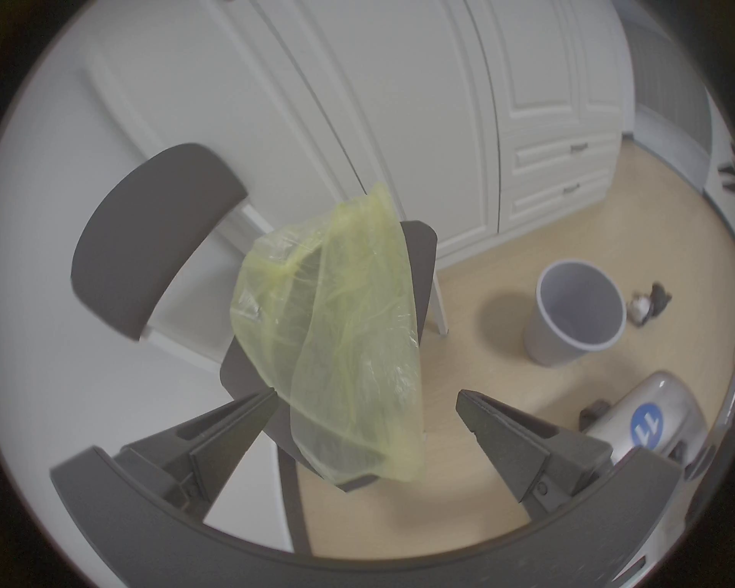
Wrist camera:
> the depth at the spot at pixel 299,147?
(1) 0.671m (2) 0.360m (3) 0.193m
2
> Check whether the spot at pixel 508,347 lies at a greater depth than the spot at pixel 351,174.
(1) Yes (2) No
1
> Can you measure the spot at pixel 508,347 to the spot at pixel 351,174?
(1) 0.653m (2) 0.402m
1
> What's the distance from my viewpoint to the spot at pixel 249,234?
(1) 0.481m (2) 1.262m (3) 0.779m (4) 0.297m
1
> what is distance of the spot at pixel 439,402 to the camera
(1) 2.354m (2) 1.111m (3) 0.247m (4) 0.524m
4
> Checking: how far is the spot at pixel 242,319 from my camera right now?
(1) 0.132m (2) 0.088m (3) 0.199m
3
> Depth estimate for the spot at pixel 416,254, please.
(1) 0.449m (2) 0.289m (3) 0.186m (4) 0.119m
2
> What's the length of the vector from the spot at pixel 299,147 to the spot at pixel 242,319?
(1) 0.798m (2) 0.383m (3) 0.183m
2
